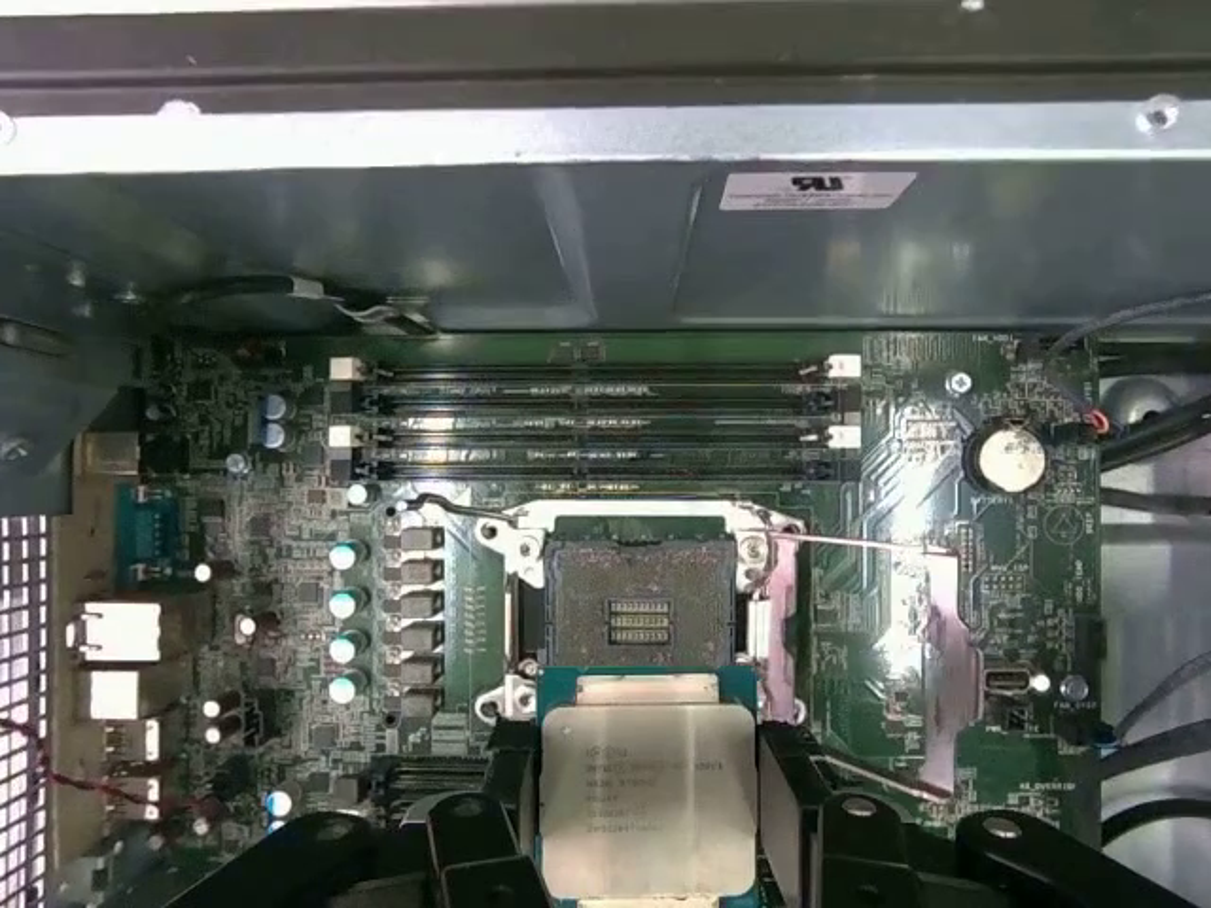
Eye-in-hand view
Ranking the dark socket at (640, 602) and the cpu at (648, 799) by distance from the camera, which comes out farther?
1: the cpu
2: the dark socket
2: the dark socket

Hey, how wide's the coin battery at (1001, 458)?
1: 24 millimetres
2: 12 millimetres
1: 24 millimetres

